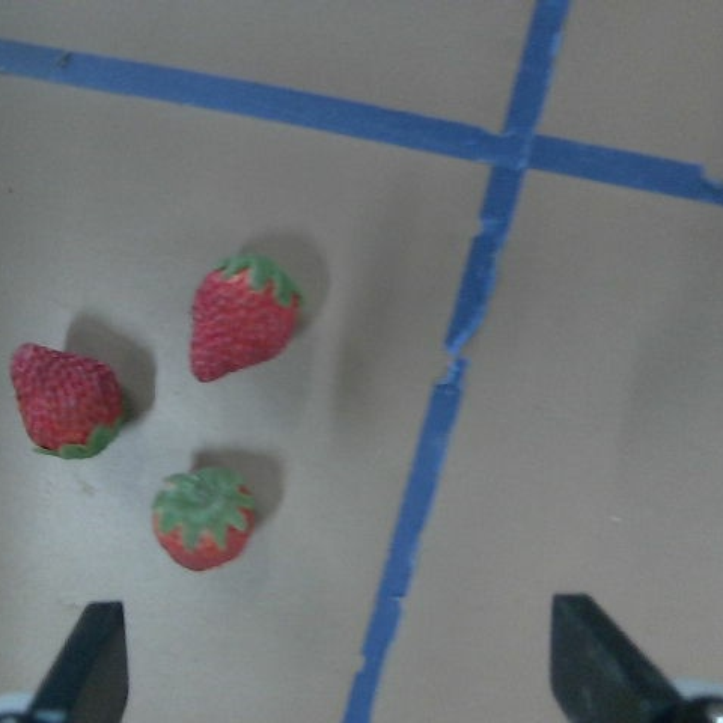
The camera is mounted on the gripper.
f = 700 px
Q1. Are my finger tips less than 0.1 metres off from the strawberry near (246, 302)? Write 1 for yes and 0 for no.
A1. 1

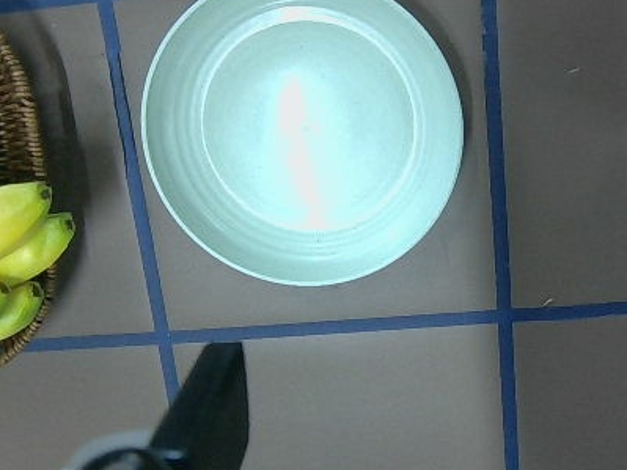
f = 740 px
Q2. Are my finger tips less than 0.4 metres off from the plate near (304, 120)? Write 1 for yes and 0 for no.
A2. 1

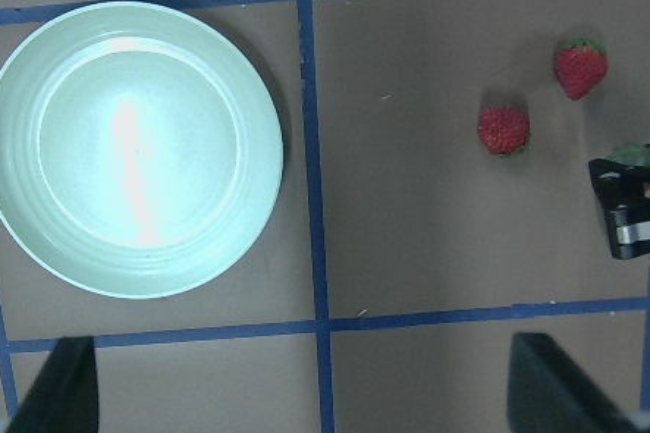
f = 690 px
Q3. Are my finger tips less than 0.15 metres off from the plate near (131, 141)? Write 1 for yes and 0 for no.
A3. 0

